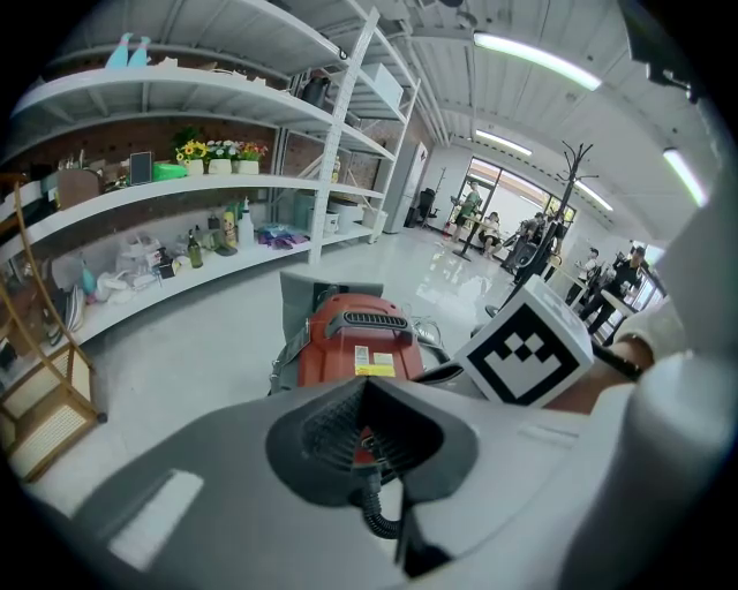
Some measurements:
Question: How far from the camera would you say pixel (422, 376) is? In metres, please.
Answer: Close to 0.19 metres.

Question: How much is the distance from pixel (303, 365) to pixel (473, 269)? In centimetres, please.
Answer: Best guess: 296 centimetres.

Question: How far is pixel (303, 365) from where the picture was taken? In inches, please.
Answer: Maybe 9 inches.

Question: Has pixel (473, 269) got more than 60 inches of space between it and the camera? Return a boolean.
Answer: true

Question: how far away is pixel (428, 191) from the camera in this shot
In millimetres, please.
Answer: The camera is 4224 millimetres from pixel (428, 191).

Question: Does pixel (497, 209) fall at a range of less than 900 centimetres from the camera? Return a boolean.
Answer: true

